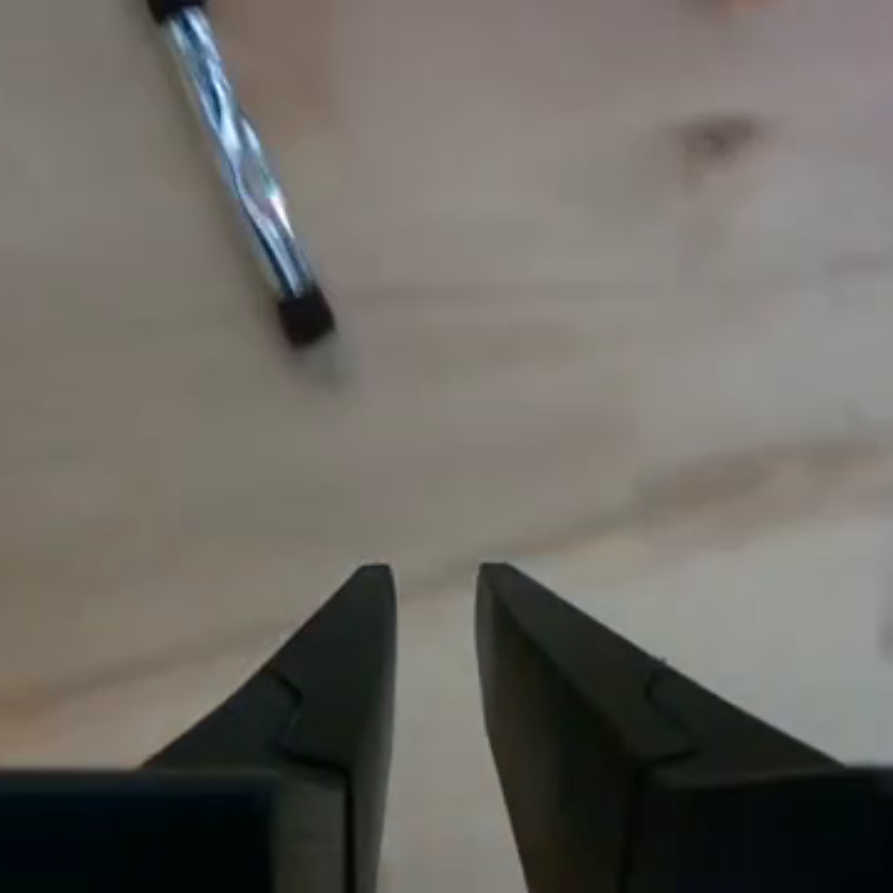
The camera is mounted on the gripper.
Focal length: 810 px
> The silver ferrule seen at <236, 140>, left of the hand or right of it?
left
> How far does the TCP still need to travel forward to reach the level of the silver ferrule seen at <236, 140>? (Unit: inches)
1.4
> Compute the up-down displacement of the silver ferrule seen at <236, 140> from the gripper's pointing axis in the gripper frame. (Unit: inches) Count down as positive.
-2.3
